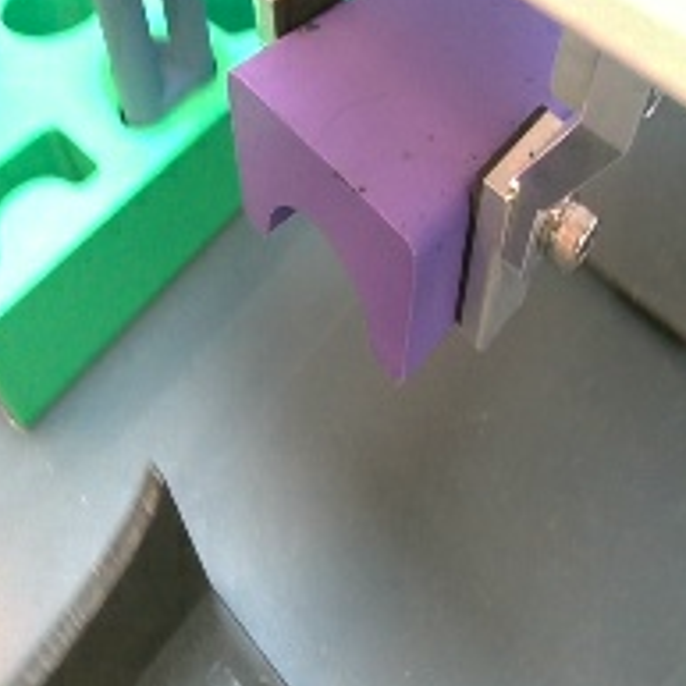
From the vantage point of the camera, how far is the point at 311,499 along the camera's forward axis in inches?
9.06

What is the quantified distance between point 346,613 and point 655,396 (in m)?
0.160

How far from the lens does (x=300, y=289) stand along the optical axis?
0.277 m

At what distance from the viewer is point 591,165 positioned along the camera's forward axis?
10.1 cm

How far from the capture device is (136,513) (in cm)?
15.5

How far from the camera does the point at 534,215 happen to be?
0.105 meters

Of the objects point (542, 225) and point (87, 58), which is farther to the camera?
point (87, 58)

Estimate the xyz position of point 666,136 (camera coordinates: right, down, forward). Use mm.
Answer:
(154, -74, 254)

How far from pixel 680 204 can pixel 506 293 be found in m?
0.186

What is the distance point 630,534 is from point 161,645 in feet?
0.603

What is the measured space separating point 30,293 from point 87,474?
0.060m

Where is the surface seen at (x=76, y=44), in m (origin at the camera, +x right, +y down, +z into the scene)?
(-0.135, -0.114, 0.281)

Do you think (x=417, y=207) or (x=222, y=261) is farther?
(x=222, y=261)

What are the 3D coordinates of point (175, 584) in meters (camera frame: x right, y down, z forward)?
(-0.054, 0.059, 0.185)

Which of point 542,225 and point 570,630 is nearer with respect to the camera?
point 542,225

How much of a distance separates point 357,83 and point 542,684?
171 millimetres

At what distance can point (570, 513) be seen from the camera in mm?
227

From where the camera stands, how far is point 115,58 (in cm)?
23.3

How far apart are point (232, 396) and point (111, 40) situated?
0.122 meters

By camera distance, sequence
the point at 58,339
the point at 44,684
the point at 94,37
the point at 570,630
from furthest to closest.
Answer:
the point at 94,37 → the point at 58,339 → the point at 570,630 → the point at 44,684

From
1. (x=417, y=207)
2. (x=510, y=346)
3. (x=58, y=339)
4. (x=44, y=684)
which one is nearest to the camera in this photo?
(x=417, y=207)

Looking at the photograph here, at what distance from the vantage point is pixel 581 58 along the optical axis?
0.093m

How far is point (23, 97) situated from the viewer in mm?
262
